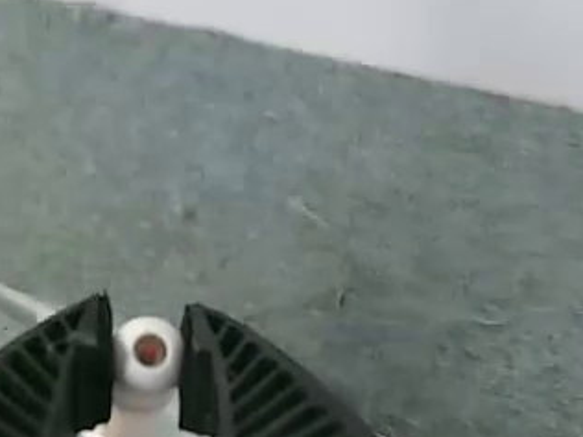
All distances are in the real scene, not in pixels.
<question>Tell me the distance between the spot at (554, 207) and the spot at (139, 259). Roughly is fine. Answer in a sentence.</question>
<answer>My estimate is 9in.</answer>
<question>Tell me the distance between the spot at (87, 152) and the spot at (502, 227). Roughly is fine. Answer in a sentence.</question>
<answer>My estimate is 10in.</answer>
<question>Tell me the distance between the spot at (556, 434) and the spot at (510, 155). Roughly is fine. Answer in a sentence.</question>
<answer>My estimate is 7in.</answer>
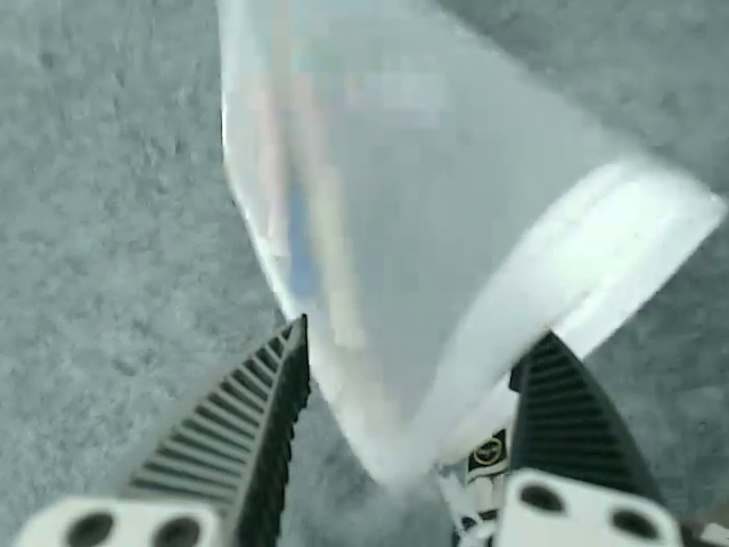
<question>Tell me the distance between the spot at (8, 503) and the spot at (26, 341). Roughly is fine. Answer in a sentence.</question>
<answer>My estimate is 3in.</answer>
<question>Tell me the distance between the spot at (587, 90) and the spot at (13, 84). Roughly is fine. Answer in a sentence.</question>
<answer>My estimate is 13in.</answer>
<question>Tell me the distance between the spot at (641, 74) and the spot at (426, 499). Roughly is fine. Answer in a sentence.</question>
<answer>My estimate is 11in.</answer>
